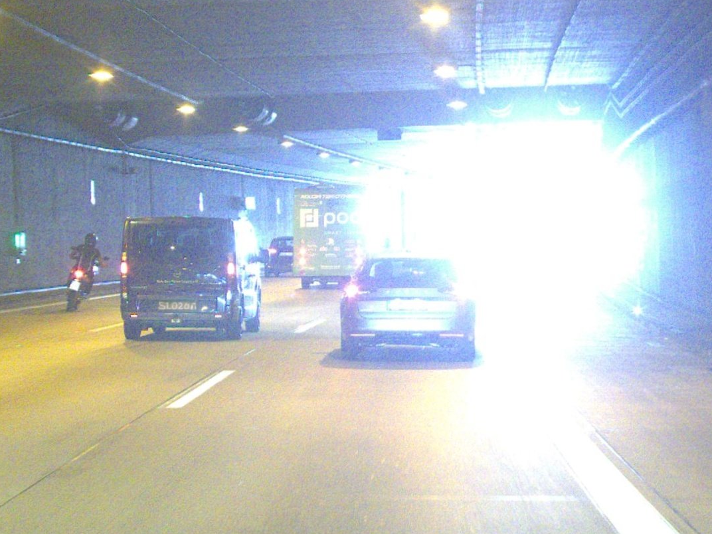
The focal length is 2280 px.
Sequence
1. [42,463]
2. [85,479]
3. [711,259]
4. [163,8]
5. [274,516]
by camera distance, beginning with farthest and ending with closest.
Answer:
[711,259]
[163,8]
[42,463]
[85,479]
[274,516]

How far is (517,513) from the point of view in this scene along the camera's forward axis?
12.8 m

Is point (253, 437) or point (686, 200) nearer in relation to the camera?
point (253, 437)

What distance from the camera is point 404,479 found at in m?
14.8

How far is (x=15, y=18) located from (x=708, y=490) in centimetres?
2045

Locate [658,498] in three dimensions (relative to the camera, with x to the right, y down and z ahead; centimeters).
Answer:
(183, 139, 1372)

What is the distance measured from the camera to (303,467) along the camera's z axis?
15528mm

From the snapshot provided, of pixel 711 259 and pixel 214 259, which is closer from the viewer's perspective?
pixel 214 259

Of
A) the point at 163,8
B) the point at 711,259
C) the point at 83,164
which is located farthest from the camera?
the point at 83,164

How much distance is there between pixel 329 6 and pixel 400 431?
660 inches

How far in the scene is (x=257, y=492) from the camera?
45.9 feet

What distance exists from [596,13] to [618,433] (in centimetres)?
1930

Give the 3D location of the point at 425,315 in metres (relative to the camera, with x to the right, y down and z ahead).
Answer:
(0.87, 0.61, 28.49)

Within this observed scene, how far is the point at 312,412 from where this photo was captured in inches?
808

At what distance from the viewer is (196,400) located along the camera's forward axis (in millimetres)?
22059

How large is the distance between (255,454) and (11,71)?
28.9 m

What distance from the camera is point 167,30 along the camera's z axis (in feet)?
123

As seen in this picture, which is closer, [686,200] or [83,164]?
[686,200]

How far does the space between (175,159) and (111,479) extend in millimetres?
64630

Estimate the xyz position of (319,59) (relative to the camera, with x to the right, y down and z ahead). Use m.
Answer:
(-0.71, -4.02, 44.45)

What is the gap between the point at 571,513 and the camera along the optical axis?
511 inches

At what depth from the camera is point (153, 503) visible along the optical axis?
13.5 metres

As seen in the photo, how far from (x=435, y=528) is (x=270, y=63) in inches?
1318
